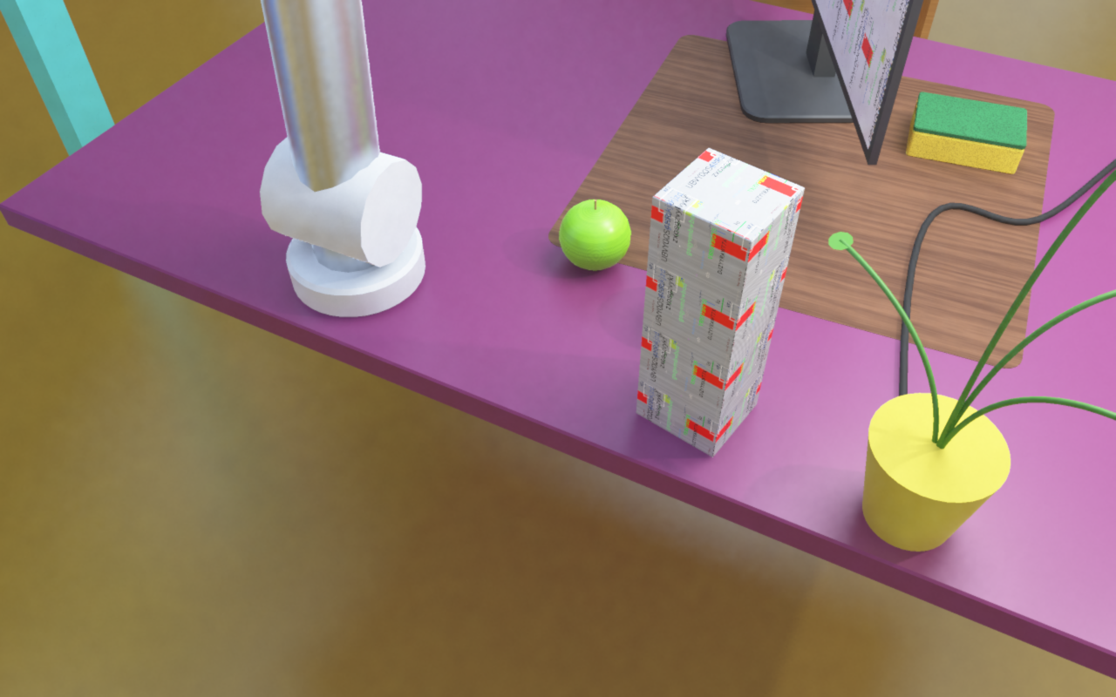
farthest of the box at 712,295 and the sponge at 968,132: the sponge
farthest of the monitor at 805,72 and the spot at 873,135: the monitor at 805,72
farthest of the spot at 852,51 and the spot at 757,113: the spot at 757,113
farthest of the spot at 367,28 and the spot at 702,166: the spot at 367,28
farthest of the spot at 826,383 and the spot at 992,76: the spot at 992,76
